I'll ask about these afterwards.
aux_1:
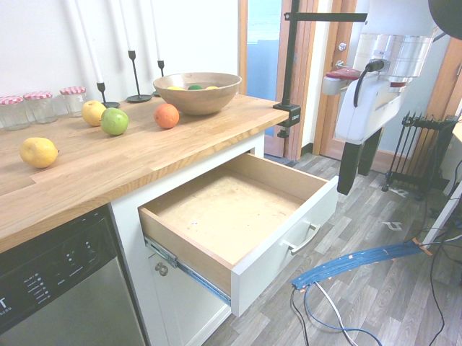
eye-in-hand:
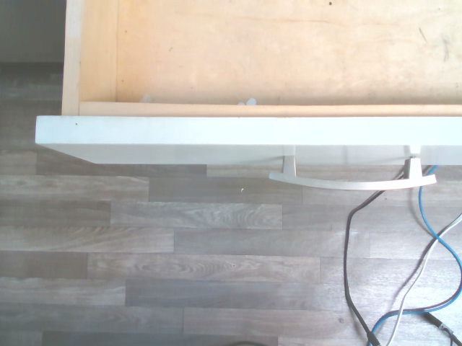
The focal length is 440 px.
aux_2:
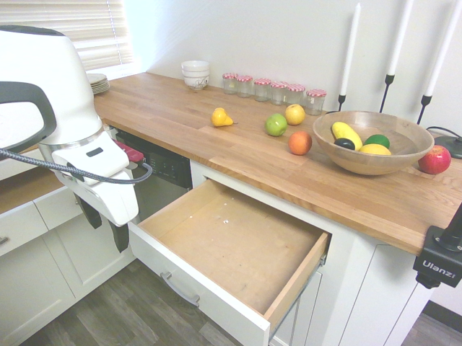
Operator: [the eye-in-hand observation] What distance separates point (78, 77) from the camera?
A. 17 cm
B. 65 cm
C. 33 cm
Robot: C
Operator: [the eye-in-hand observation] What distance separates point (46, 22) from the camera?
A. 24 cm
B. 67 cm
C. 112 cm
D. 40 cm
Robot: C
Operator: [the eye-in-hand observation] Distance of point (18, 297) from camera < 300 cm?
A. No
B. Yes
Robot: B
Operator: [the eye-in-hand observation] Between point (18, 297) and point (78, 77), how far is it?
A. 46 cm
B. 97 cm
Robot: B
